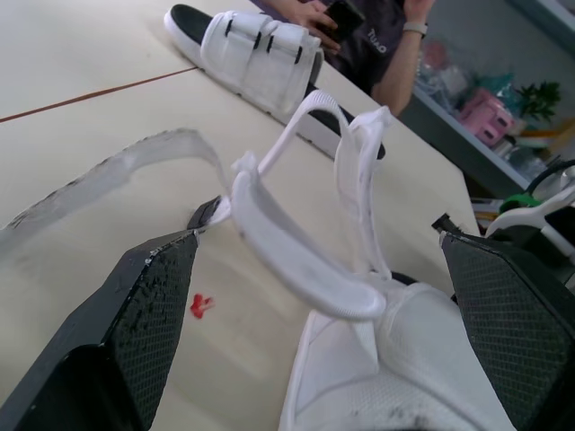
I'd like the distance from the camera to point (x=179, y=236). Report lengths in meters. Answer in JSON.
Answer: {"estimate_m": 0.090}
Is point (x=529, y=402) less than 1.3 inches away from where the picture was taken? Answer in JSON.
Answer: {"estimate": false}
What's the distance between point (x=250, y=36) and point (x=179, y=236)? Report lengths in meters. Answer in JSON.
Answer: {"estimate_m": 0.269}
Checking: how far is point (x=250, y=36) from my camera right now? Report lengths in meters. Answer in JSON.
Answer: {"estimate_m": 0.305}
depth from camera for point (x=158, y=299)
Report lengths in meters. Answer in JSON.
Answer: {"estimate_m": 0.072}
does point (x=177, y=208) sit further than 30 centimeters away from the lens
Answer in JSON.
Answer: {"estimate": false}
